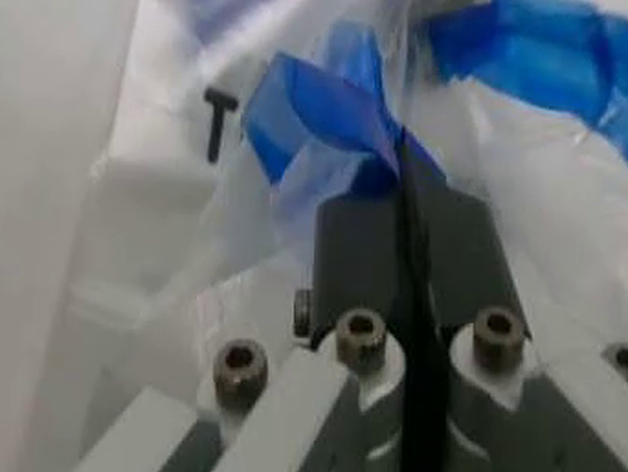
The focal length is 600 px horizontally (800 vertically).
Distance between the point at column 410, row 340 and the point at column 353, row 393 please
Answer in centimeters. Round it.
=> 2
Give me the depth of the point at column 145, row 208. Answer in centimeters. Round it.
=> 31
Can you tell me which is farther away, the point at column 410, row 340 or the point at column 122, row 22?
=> point at column 122, row 22
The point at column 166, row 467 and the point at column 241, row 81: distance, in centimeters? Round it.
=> 26
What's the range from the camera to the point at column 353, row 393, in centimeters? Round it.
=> 8
